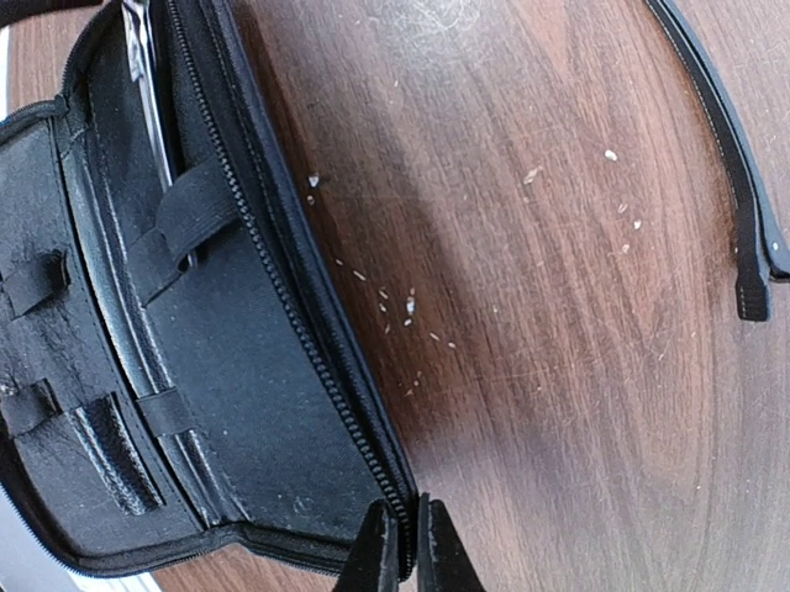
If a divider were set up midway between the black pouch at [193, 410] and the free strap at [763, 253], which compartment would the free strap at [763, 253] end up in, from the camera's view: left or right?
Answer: right
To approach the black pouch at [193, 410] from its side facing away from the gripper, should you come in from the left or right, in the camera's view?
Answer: left
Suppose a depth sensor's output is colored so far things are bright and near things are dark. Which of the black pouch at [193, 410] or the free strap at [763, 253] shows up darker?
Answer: the free strap
